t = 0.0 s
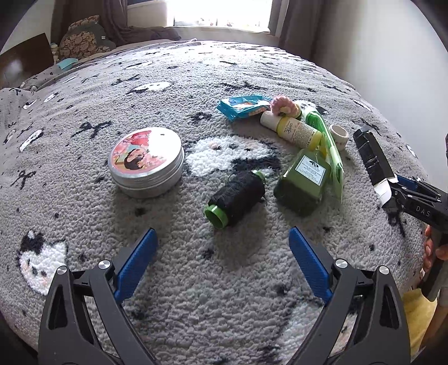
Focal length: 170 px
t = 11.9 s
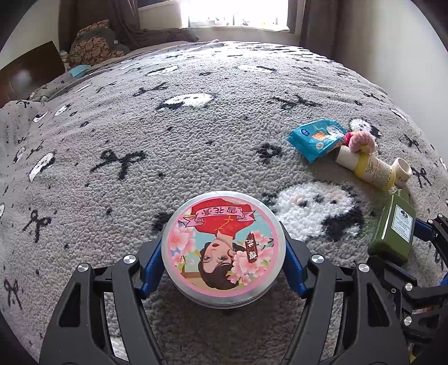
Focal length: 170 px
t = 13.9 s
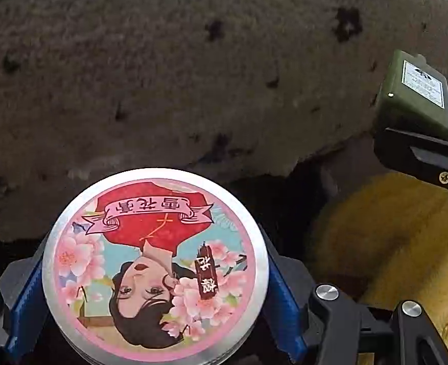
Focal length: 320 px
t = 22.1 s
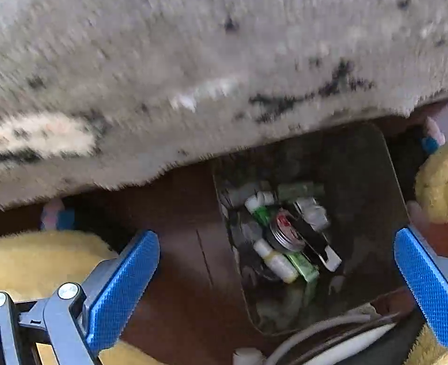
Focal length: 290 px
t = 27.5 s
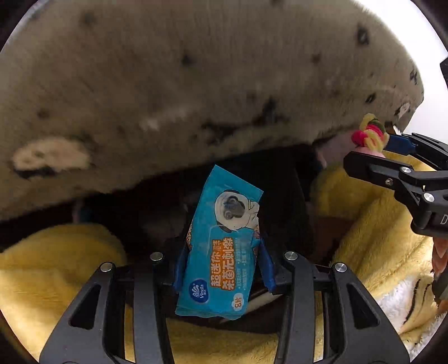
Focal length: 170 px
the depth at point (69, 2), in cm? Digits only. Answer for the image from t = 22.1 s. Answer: 8.9
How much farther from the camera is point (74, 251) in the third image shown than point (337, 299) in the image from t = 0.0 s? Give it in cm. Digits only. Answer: 3.8
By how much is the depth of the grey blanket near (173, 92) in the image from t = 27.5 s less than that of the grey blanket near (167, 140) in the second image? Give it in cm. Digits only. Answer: 10.1
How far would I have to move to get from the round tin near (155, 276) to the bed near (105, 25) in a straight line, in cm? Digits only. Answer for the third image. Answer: 10.8
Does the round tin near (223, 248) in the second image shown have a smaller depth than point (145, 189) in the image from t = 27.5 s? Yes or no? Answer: yes
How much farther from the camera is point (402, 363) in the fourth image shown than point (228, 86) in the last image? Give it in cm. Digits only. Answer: 12.9
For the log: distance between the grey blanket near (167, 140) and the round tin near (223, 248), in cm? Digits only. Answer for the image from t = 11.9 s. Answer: 15.6
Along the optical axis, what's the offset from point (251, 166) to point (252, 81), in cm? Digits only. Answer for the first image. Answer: 16.2
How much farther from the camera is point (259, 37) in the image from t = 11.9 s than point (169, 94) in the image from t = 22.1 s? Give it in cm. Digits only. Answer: 94.8
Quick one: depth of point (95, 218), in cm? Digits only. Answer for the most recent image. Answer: 32.8
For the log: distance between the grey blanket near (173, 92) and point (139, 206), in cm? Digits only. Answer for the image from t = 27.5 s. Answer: 40.1
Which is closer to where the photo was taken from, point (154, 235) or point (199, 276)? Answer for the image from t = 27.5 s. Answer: point (199, 276)
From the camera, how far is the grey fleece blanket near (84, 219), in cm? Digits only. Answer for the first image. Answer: 11.4
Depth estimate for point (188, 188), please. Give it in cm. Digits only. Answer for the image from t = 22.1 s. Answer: 54.5
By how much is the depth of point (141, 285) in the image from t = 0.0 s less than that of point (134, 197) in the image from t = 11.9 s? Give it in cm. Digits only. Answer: 5.3
